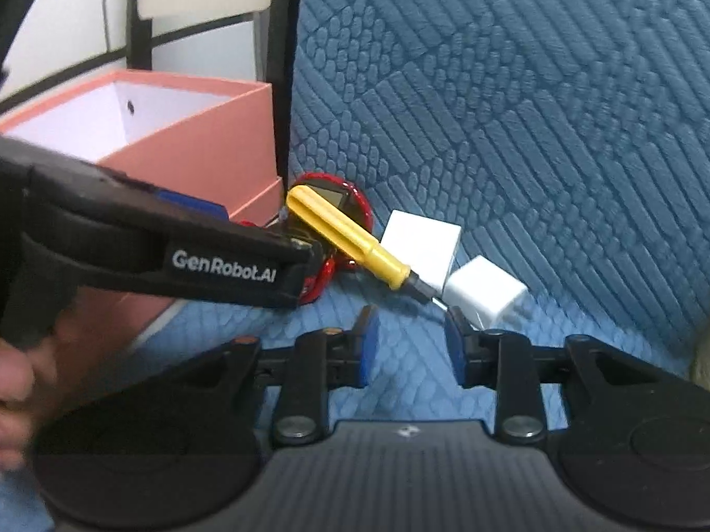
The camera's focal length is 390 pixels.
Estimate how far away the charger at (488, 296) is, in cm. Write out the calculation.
Actual span ≈ 4.5 cm
Edge pixels: (453, 272), (513, 313)
Span in pixels = √((513 − 453)² + (313 − 272)²) = 73 px
Distance from the camera = focal length × actual span ÷ span in pixels = 390 × 4.5 ÷ 73 = 24.0 cm
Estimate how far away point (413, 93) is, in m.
0.219
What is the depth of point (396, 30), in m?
0.209
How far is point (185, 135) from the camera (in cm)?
20.0
